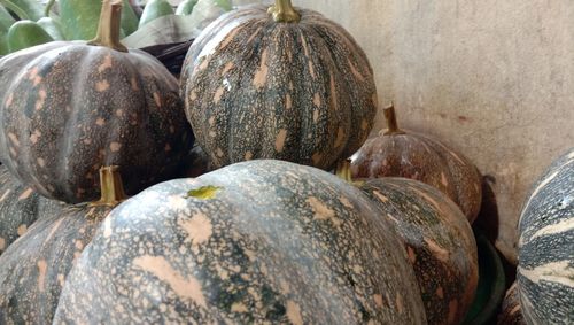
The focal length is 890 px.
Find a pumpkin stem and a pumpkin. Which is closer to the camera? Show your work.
Pumpkin stem: at (110, 187), depth ≈ 105.5 cm
Pumpkin: at (420, 164), depth ≈ 136.8 cm
Comparison: 105.5 < 136.8
Answer: pumpkin stem
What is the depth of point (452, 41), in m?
1.39
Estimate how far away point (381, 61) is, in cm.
160.9
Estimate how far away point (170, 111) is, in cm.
116.8
